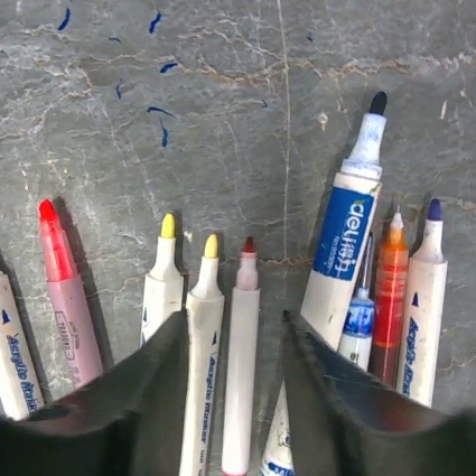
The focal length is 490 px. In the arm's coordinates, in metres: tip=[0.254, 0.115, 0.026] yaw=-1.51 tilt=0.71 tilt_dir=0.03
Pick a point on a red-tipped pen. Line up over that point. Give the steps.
Red-tipped pen: pixel (242, 343)
Going straight down, the gripper lands at: (235, 308)
Gap right in the image ≈ 0.002 m
Gap up in the image ≈ -0.012 m
Image right, in the arm's axes = (cos(yaw), sin(yaw)) = (cos(-1.51), sin(-1.51)) = (0.061, -0.998)
Image up, in the arm's axes = (-sin(yaw), cos(yaw)) = (0.998, 0.061)
Move = gap right · image right + gap up · image up = 0.002 · (0.061, -0.998) + (-0.012) · (0.998, 0.061) = (-0.012, -0.003) m
New position = tip + move = (0.254, 0.115) + (-0.012, -0.003) = (0.242, 0.112) m
Distance to move = √((-0.012)² + (-0.003)²) = 0.012 m
Lined up before moving (within 0.02 m)? 0.012 < 0.02, so yes
